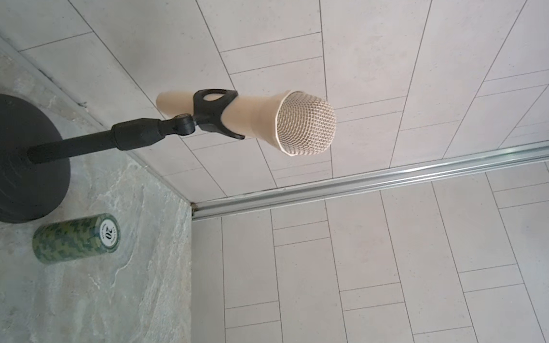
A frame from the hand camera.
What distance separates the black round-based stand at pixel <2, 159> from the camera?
30.2 cm

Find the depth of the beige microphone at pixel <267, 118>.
25.2 cm

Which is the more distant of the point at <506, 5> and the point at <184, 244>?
The point at <184, 244>

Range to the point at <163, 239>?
57.0 cm

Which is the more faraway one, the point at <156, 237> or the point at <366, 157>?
The point at <366, 157>

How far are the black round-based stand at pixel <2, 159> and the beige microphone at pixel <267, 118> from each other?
23.6 cm

